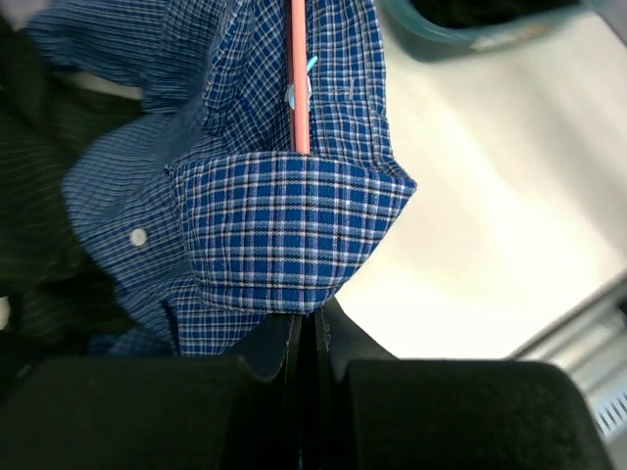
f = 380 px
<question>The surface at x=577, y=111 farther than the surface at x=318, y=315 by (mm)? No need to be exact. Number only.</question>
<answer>491</answer>
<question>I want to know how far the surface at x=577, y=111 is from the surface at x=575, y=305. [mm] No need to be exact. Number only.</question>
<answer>313</answer>
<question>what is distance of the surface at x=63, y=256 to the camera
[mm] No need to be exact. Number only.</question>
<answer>312</answer>
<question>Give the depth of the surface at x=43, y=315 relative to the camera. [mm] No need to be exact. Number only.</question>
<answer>377</answer>
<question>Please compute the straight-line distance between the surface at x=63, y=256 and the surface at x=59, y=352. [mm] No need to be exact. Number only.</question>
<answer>119</answer>
